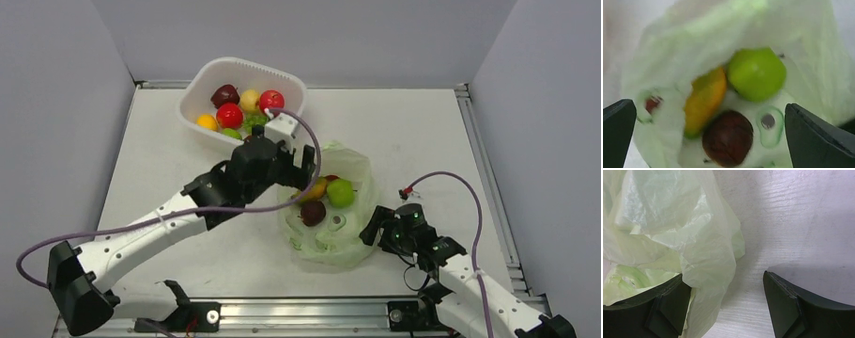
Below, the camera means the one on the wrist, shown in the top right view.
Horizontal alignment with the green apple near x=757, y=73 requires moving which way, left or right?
Right
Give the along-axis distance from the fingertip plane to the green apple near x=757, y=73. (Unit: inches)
About 5.7 inches
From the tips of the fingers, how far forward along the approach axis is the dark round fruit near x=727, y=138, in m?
About 0.075 meters
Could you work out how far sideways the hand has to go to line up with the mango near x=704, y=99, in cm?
Left 1.4 centimeters
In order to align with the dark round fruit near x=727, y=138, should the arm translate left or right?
Right
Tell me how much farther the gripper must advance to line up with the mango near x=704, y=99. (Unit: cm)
About 11.6 centimeters
